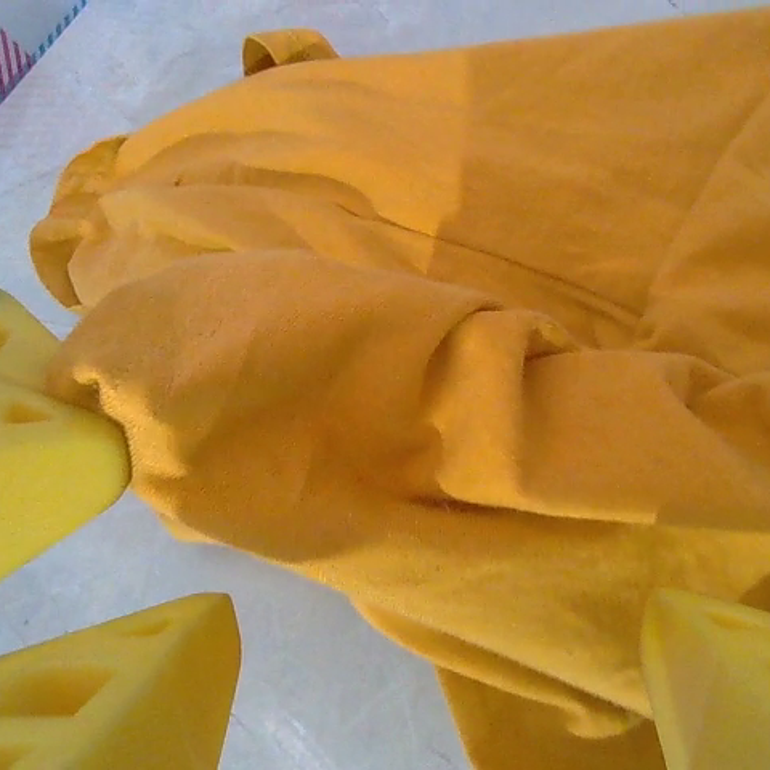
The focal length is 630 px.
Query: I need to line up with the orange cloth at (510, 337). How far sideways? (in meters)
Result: Right 0.012 m.
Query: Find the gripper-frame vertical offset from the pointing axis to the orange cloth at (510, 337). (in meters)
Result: Up 0.033 m.
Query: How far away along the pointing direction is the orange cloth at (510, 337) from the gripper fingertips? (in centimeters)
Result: 3.2 cm.
